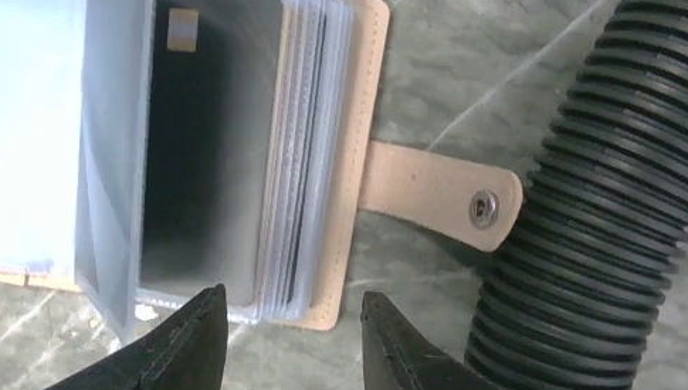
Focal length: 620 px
true distance pixel (x=375, y=70) to pixel (x=125, y=152) (m) = 0.082
pixel (x=298, y=7) → pixel (x=283, y=31) length (m) = 0.008
distance from camera to pixel (x=283, y=31) (m) = 0.168
pixel (x=375, y=70) observed depth (m) = 0.189
more remote of pixel (x=298, y=7) and pixel (x=124, y=74) = pixel (x=298, y=7)
pixel (x=125, y=152) camera depth (m) = 0.139
pixel (x=609, y=65) depth (m) = 0.165
lens-to-pixel (x=519, y=64) distance (m) = 0.191
